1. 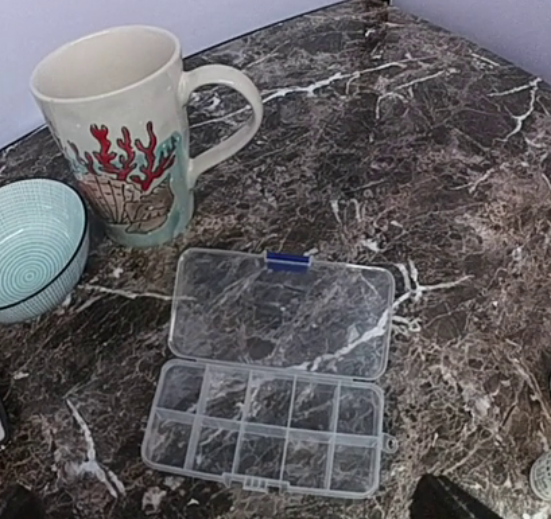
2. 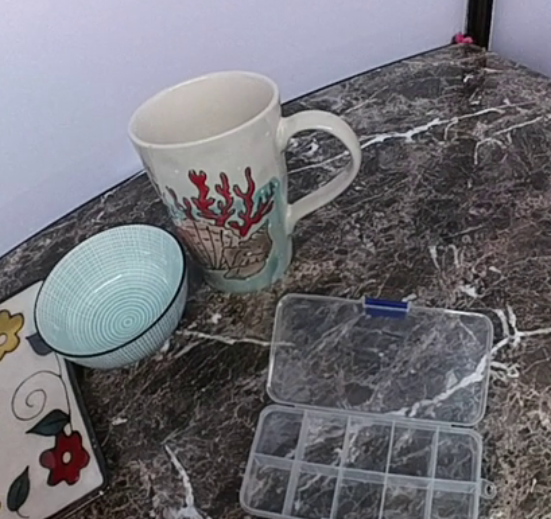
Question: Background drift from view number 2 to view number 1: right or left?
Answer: Left.

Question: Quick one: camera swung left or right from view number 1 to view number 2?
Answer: Left.

